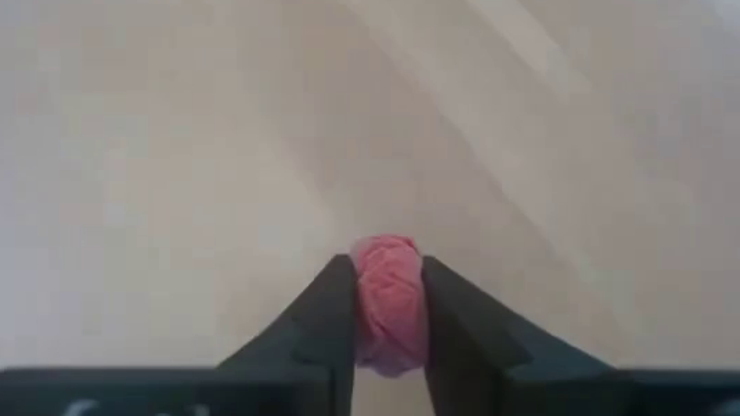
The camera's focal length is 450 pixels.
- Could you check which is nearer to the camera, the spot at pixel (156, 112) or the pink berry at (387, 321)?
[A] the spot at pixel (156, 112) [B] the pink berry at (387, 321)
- B
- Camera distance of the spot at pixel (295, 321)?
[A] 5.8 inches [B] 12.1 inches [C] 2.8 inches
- C
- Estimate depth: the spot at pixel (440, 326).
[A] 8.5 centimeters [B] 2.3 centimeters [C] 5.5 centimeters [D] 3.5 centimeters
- A
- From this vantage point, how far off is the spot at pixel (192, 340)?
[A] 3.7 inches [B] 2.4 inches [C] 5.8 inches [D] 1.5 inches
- C
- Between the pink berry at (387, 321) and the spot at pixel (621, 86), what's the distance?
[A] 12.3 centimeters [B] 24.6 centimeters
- A
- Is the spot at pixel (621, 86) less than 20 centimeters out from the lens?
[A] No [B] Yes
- B
